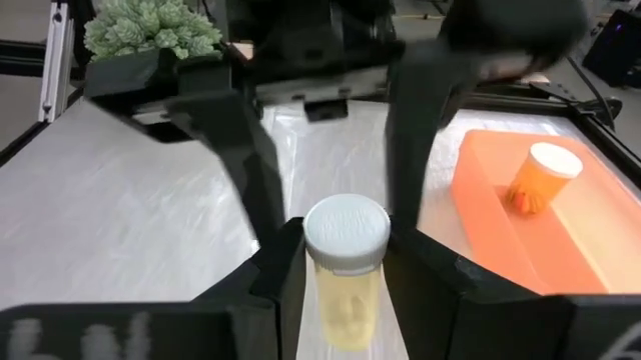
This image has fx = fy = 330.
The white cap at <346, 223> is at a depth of 90 mm.
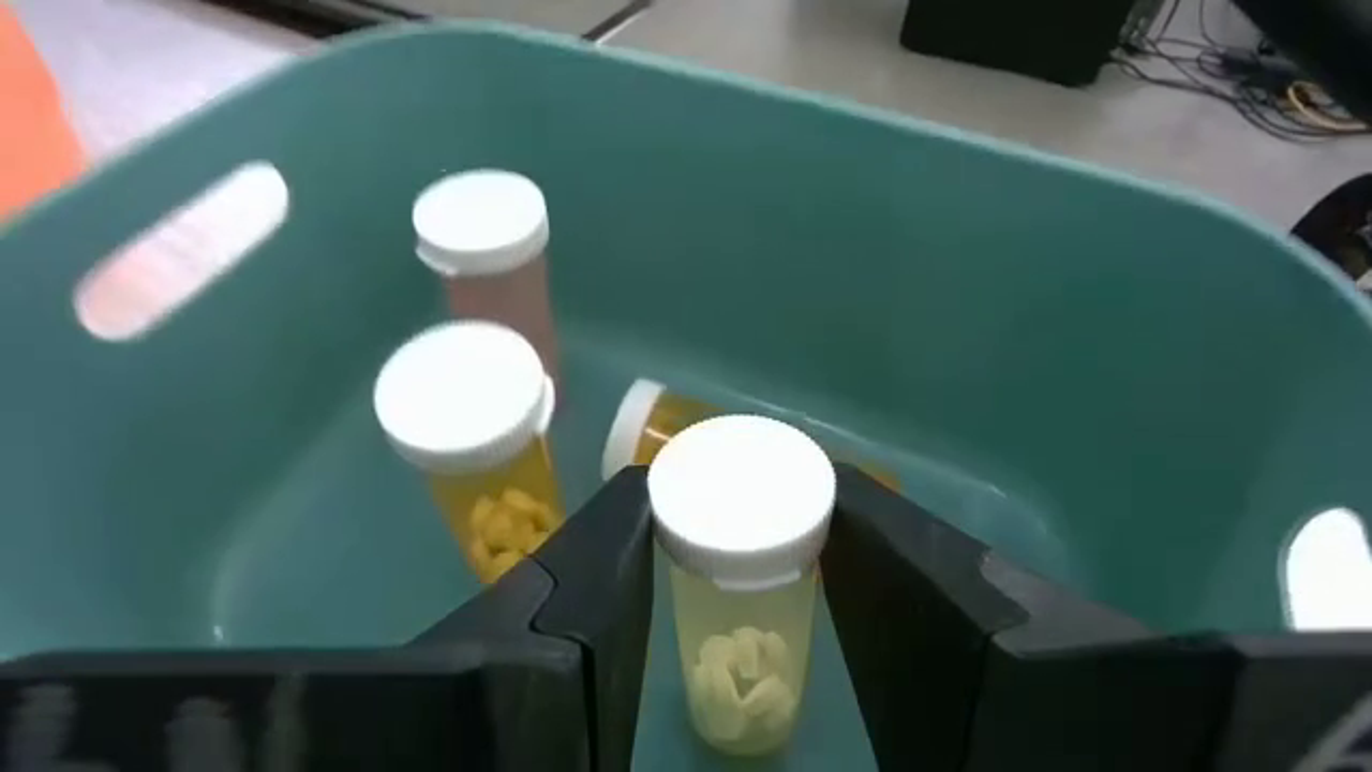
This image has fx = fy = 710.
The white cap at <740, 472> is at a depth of 91 mm.
